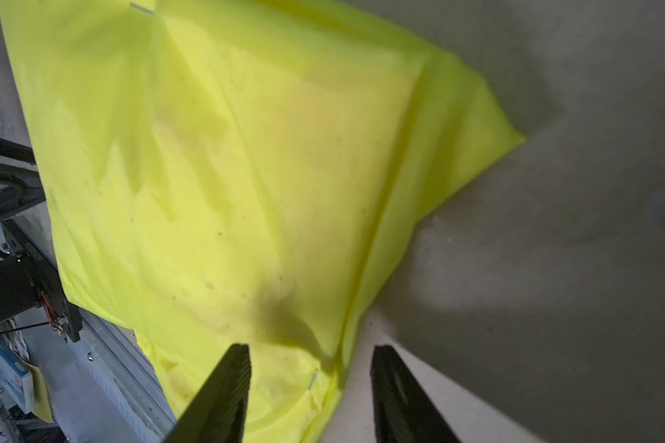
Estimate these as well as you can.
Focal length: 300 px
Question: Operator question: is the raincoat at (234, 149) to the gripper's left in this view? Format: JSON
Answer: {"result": true}

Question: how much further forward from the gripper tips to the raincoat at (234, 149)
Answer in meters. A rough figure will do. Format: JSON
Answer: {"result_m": 0.02}

